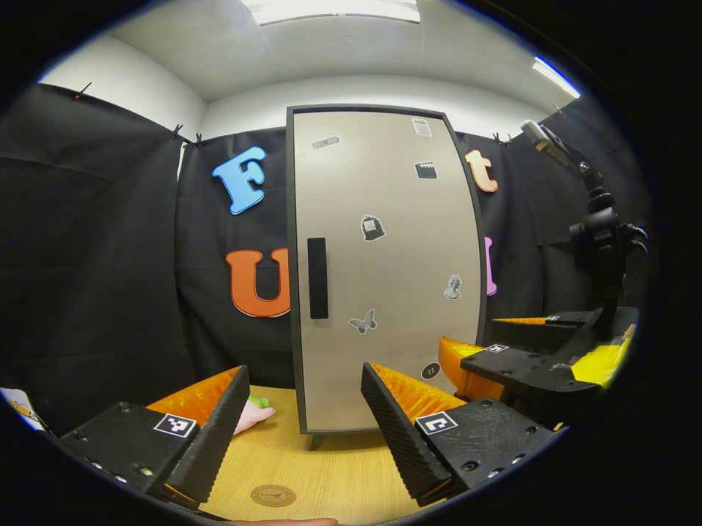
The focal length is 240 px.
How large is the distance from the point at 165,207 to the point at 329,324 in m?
0.86

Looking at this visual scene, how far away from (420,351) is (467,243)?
251mm

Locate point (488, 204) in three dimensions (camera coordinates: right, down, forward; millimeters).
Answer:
(667, -305, 945)

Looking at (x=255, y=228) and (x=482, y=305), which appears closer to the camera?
(x=482, y=305)

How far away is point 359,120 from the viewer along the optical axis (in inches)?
16.71

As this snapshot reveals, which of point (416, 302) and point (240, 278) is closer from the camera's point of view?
point (416, 302)

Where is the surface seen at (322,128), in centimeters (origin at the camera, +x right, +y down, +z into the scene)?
(-4.8, -32.7, 42.1)

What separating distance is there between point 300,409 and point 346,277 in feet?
1.07

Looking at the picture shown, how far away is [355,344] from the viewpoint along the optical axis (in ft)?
1.33

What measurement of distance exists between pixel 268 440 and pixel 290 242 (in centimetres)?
59.6

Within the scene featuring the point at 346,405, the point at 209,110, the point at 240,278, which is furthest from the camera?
the point at 209,110

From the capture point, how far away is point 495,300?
915 millimetres

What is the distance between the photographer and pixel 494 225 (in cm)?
93.8

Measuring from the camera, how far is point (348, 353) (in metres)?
0.40

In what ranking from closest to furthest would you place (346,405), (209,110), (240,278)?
(346,405) < (240,278) < (209,110)

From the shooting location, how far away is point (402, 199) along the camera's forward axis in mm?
421

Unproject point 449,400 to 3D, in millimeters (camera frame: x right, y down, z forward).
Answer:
(53, 76, 91)

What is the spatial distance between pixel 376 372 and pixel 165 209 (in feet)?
3.32

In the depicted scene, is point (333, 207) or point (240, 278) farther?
point (240, 278)

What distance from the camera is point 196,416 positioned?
6.4cm

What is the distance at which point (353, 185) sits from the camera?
1.369ft

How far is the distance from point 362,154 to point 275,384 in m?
0.89

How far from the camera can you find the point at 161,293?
0.67 m
